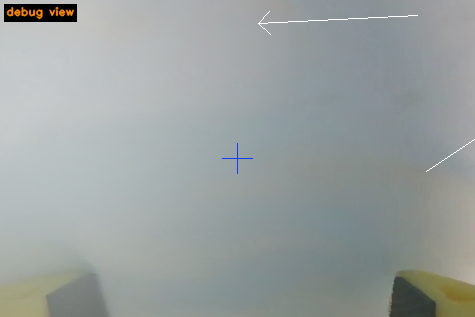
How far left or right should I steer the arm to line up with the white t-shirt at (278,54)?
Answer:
0.8 centimeters to the right
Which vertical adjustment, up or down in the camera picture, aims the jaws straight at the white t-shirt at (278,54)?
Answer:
Up
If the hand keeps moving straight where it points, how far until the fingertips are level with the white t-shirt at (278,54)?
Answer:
About 2.5 centimeters
